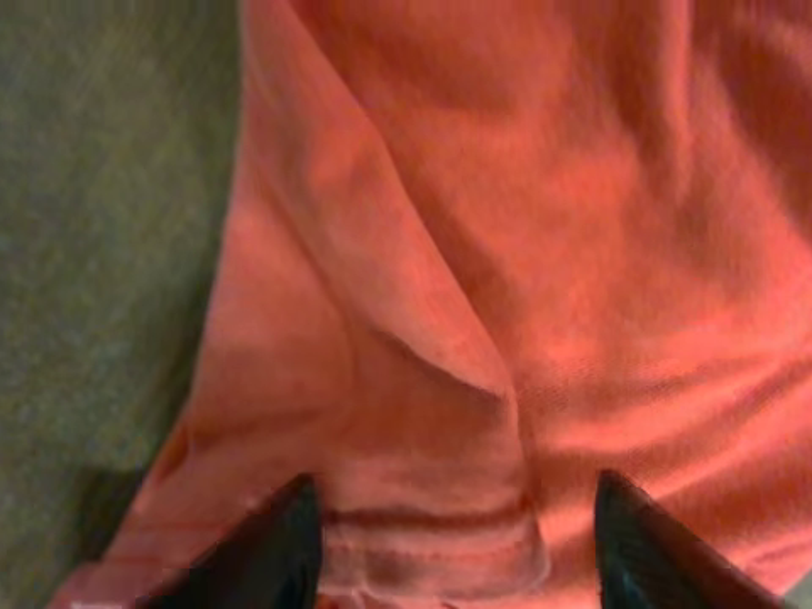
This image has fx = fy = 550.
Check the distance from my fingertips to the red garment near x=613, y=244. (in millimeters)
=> 53 millimeters
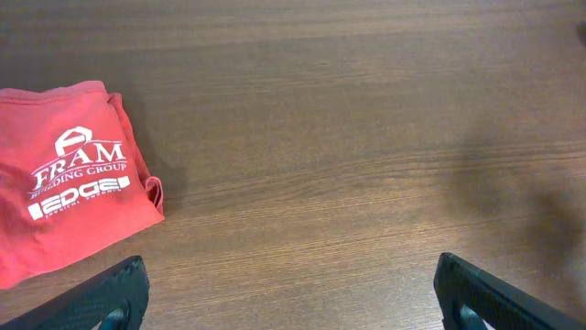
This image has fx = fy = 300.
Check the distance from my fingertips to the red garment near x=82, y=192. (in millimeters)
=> 289 millimeters
